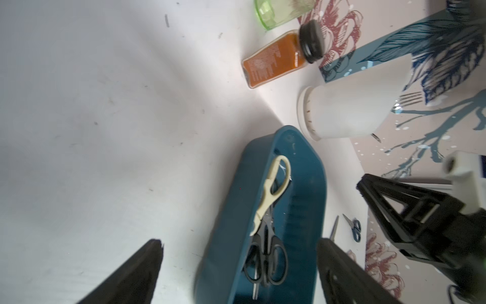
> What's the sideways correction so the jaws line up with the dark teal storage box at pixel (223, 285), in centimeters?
The lateral move that lines the hand up with the dark teal storage box at pixel (223, 285) is 1.5 centimeters to the left.
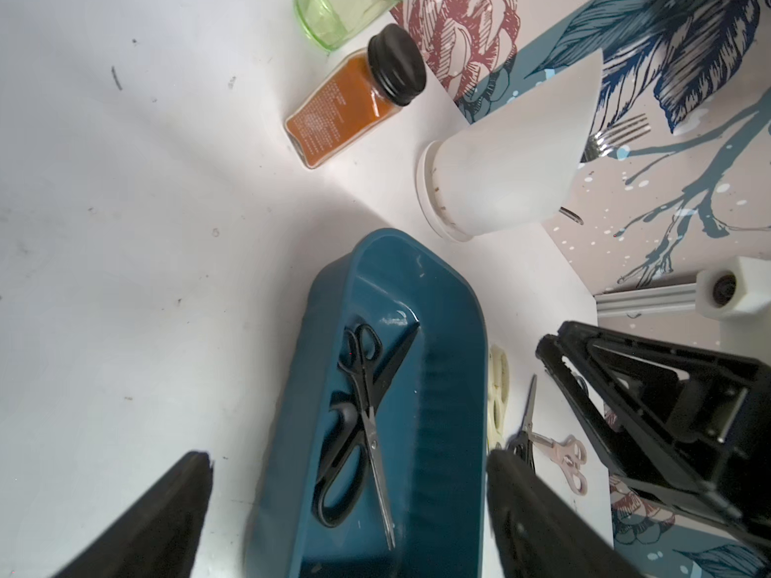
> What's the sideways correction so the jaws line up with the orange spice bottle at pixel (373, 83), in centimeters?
The lateral move that lines the hand up with the orange spice bottle at pixel (373, 83) is 1.5 centimeters to the right.
